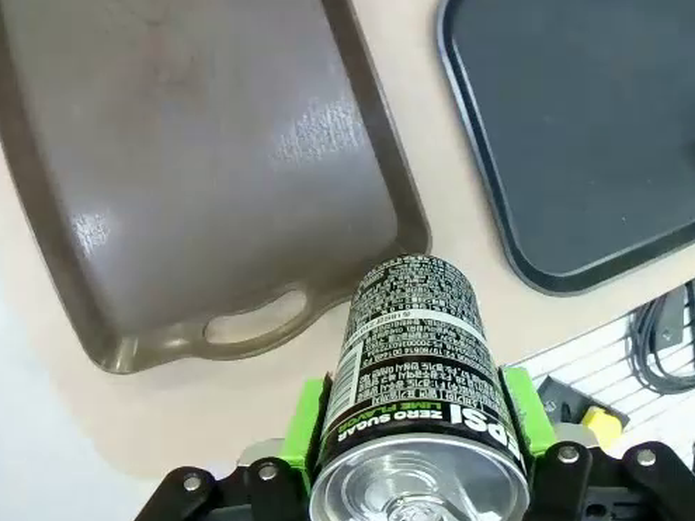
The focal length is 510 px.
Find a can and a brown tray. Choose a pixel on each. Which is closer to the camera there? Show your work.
Can: at (423, 480), depth ≈ 9.7 cm
Brown tray: at (201, 145), depth ≈ 33.1 cm
Comparison: 9.7 < 33.1
Answer: can
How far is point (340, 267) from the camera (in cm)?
37.2
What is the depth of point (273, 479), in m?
0.093
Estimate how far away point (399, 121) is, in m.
0.351
